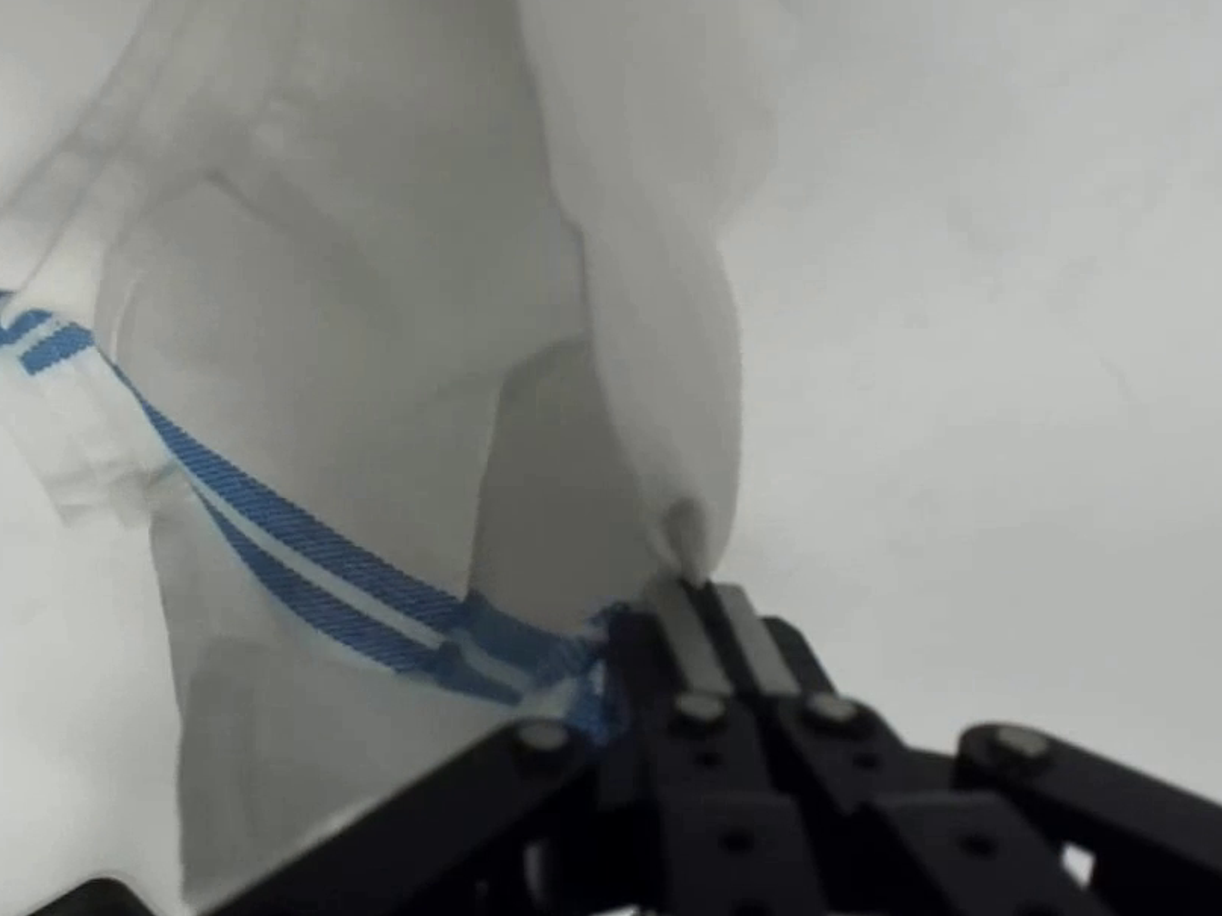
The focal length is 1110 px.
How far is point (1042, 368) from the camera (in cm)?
39.9
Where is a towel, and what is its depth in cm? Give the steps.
Position in the image: (367, 323)
Opposite edges: (54, 503), (729, 219)
Size in the image = √((729 − 54)² + (503 − 219)²) = 732 px
True size ≈ 24.6 cm
Depth = focal length × true size ÷ size in the image = 1110 × 24.6 ÷ 732 = 37.3 cm
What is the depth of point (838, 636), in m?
0.440
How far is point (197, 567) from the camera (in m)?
0.379
